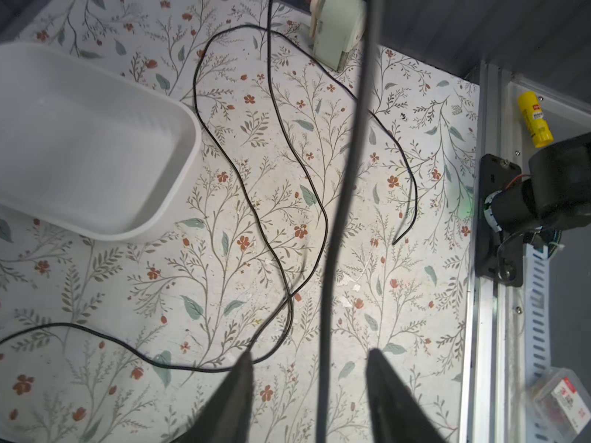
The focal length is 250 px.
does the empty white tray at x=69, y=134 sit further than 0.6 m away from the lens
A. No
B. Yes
A
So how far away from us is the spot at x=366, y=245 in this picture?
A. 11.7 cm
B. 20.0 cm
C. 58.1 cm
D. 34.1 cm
D
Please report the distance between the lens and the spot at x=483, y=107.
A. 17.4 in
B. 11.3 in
A
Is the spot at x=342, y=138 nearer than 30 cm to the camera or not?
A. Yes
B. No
B
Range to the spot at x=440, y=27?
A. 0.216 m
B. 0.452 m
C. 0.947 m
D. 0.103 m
B
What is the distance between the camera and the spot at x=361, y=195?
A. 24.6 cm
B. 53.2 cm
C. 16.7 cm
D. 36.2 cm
D
